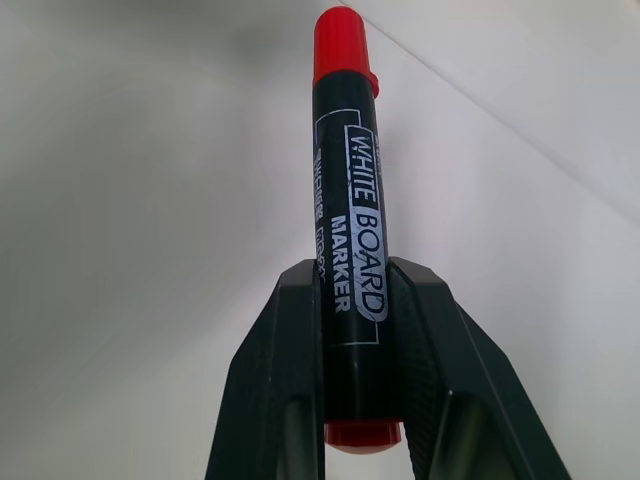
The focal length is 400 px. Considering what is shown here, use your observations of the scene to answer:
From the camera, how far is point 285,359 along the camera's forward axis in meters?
0.06

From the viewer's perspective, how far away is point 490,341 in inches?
2.54

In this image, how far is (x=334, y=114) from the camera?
10.2cm

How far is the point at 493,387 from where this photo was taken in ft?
0.19

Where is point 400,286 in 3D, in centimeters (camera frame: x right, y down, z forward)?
(1.7, 0.9, 7.9)

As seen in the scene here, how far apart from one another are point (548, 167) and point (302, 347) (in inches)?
9.20

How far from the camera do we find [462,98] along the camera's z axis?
241mm

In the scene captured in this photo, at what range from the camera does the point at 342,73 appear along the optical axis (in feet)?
0.35

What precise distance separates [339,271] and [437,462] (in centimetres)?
3.9

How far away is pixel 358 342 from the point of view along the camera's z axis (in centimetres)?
7.7

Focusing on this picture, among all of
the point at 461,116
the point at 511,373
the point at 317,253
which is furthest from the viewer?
the point at 461,116

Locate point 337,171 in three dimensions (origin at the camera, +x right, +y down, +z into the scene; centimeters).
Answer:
(0.5, -1.6, 9.4)

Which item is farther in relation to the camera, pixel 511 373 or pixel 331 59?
pixel 331 59

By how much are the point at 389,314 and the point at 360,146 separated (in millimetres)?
42

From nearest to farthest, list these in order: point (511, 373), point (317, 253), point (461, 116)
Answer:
point (511, 373) < point (317, 253) < point (461, 116)

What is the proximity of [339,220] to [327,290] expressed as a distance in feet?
0.05

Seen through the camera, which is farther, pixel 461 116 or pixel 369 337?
pixel 461 116

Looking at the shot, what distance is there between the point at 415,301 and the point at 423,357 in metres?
0.01

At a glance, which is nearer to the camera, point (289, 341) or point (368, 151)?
point (289, 341)

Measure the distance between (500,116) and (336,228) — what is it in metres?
0.20

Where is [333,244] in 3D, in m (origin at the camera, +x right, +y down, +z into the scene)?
(0.004, 0.001, 0.087)

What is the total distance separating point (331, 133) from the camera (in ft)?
0.33

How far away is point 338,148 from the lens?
3.82 inches
